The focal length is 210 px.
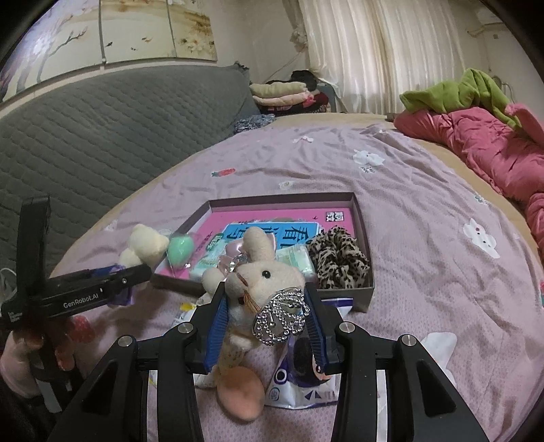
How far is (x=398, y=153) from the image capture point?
51.6 cm

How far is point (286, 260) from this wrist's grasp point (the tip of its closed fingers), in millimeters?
112

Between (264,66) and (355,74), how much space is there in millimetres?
1183

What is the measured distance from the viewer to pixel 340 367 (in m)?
0.06

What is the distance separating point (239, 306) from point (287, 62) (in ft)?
9.78

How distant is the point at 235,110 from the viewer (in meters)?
1.35

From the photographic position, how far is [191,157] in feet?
2.90

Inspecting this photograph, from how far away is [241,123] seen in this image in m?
1.34

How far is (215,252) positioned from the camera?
280mm

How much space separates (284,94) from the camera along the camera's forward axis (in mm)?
1576

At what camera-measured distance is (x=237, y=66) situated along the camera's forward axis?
1465mm

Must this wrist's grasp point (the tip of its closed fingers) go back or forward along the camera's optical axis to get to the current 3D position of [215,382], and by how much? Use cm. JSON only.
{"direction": "forward", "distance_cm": 2.5}

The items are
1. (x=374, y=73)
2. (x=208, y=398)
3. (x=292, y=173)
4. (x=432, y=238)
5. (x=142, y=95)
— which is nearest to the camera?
(x=208, y=398)

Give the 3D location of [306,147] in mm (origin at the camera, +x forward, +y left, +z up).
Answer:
(668, -130, 294)

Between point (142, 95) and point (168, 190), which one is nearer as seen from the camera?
point (168, 190)

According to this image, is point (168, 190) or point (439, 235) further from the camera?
point (168, 190)

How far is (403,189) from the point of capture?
1.216 feet

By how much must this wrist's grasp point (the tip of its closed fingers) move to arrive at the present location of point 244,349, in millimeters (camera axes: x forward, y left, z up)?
(-27, 14, -27)

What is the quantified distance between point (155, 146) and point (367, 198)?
85.5 centimetres

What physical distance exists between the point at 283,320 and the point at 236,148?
2.613 feet

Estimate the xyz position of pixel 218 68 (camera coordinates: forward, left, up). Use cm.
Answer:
(120.6, 38.1, 125.7)

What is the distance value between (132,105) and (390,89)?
2.68 m

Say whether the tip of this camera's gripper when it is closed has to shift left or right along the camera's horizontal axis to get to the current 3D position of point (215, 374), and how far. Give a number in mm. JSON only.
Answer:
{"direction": "left", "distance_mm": 51}

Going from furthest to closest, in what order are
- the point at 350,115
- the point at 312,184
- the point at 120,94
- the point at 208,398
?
the point at 350,115 > the point at 120,94 > the point at 312,184 > the point at 208,398

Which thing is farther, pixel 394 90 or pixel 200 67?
pixel 394 90

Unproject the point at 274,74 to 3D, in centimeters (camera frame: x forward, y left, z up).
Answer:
(213.3, -7.4, 203.9)

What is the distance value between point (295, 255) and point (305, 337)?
103 millimetres
